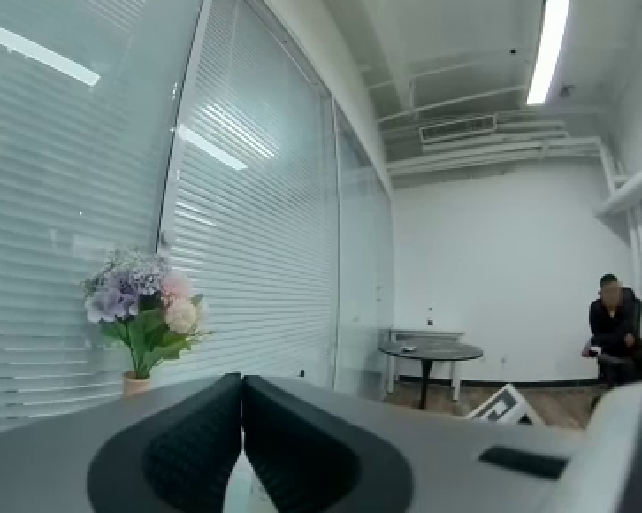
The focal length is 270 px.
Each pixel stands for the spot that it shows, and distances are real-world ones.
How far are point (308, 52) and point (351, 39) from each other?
4.595 ft

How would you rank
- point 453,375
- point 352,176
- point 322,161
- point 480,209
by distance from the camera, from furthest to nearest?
point 480,209, point 453,375, point 352,176, point 322,161

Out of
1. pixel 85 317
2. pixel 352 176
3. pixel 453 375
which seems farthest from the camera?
pixel 453 375

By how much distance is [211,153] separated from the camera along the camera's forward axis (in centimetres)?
63.1

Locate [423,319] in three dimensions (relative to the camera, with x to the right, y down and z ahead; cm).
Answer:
(120.0, 71.7, 314.1)

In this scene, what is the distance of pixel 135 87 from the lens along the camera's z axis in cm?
41.1

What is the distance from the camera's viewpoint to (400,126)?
3.261 m

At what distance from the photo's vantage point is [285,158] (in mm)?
1011

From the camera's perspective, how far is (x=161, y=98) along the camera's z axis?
47.7cm

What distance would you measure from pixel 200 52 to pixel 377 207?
221.6 cm

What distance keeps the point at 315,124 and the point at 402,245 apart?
2359 millimetres

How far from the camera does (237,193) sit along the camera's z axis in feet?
2.396

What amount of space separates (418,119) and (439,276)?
1896 mm

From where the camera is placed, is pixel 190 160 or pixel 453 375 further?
pixel 453 375

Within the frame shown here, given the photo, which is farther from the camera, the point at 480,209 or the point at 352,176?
the point at 480,209

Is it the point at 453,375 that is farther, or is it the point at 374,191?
the point at 453,375

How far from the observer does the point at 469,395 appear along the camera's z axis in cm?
267.5

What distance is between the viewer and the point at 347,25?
6.873ft

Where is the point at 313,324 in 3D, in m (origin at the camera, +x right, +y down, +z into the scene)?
(-0.025, 0.297, 1.167)

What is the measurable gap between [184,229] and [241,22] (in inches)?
35.07

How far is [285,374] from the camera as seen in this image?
0.937 m

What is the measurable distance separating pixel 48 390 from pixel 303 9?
7.049ft

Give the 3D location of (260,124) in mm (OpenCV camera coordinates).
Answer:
(-194, -467, 864)
